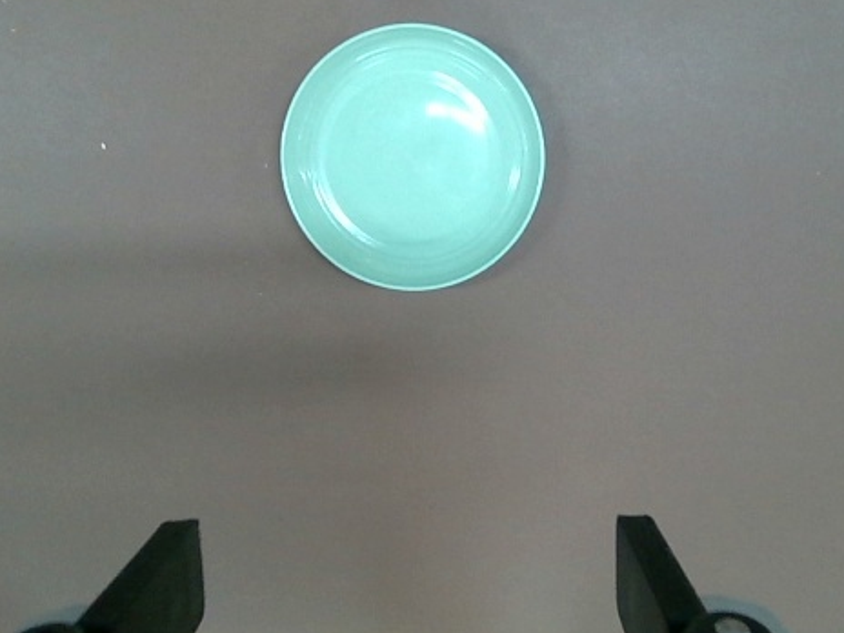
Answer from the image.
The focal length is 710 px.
From where this photo was taken, how far away is the pale mint-green plate at (411,142)?
A: 898 millimeters
B: 543 millimeters
C: 1485 millimeters
D: 2455 millimeters
Answer: B
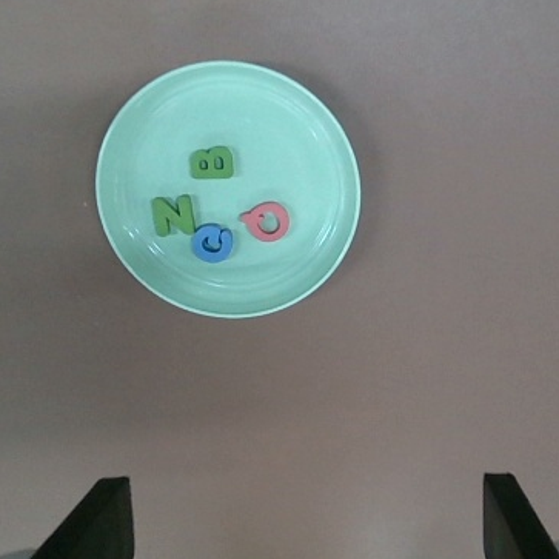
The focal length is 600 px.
From where this photo was taken, how far away is the pale mint-green plate at (290,147)?
A: 1000 millimeters
B: 457 millimeters
Answer: B
